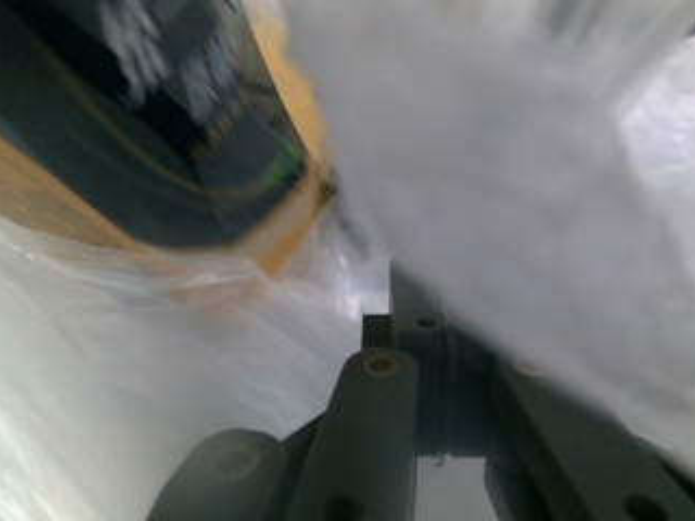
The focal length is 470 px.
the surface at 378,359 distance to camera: 7.3 cm.
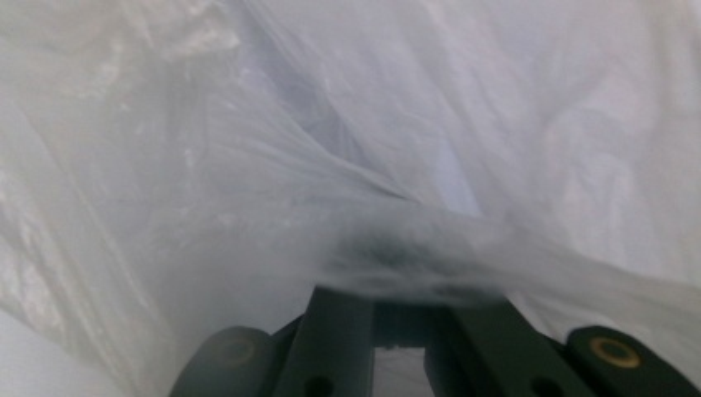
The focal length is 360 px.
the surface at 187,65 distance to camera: 10.4 cm.
